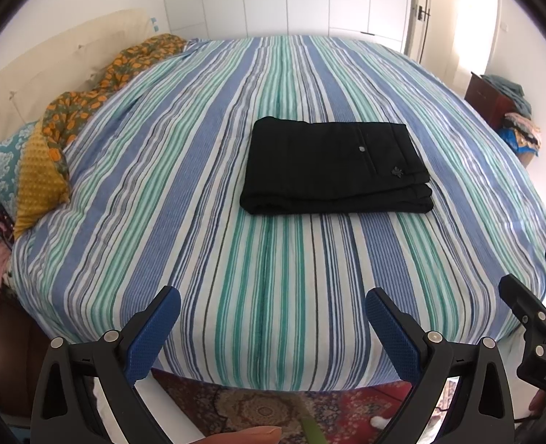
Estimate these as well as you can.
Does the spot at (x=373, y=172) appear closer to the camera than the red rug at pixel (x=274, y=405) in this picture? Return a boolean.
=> true
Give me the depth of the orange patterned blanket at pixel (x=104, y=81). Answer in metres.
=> 0.615 m
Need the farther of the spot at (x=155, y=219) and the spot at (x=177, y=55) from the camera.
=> the spot at (x=177, y=55)
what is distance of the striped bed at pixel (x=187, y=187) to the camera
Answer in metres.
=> 0.358 m
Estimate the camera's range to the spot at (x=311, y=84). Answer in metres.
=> 0.566 m
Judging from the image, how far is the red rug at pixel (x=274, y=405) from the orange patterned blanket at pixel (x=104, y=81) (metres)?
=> 1.357 m
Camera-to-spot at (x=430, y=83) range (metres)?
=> 0.685 m
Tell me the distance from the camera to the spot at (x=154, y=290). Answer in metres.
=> 0.248 m
